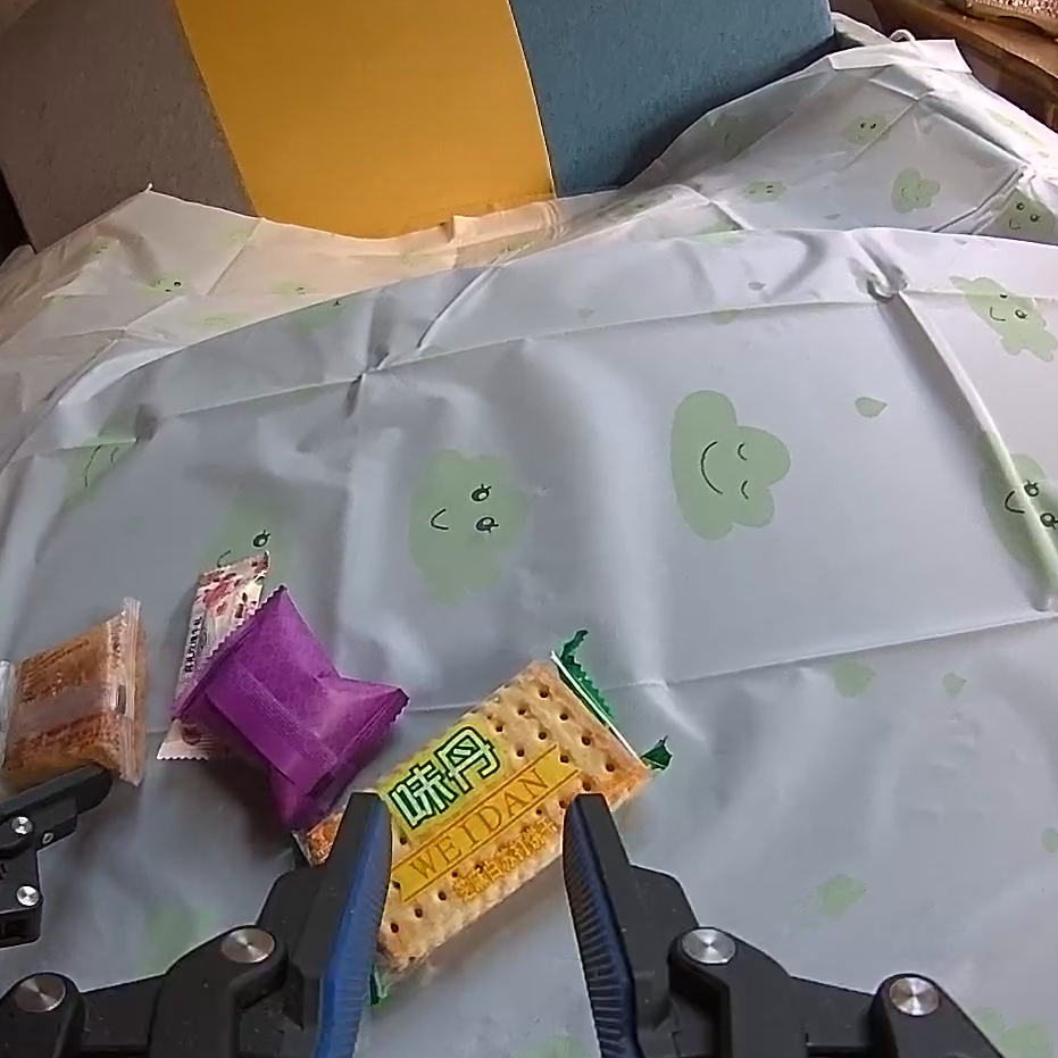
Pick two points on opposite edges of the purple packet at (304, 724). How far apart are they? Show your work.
Real span ≈ 6.0 cm
Edges: (217, 648), (357, 770)
Span in the image = √((357 - 217)² + (770 - 648)²) = 186 px
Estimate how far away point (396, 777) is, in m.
0.193
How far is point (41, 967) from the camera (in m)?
0.201
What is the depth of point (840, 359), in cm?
24.8
